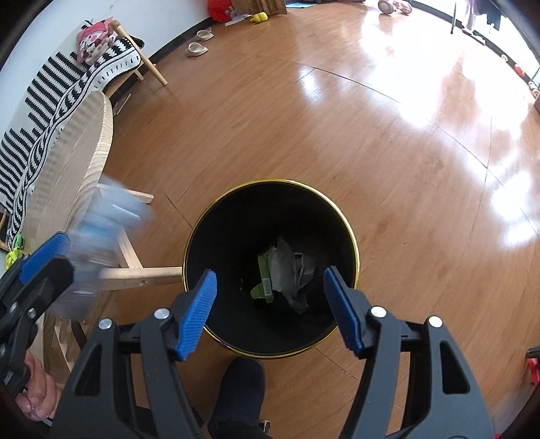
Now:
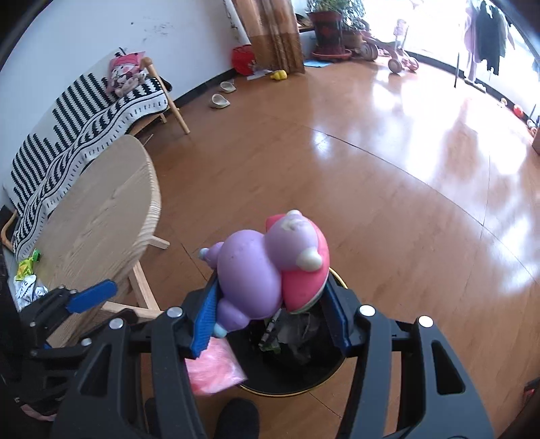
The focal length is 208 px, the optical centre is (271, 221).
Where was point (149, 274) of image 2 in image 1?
[137, 232]
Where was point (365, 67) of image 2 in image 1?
[353, 7]
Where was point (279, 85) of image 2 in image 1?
[259, 26]
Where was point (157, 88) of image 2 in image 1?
[128, 47]
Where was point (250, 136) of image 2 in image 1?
[230, 76]
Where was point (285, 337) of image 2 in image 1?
[278, 283]
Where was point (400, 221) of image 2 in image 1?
[399, 152]
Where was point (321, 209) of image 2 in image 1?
[311, 140]
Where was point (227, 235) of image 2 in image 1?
[212, 175]
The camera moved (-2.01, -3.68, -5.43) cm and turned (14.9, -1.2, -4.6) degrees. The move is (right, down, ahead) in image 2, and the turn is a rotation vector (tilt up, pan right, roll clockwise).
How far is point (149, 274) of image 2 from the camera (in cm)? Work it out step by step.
Same point in image 1: (137, 232)
Lens distortion: too large to triangulate
Depth: about 70.8 cm
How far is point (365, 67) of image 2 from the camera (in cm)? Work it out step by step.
Same point in image 1: (353, 7)
Lens distortion: too large to triangulate
Depth: about 138.5 cm
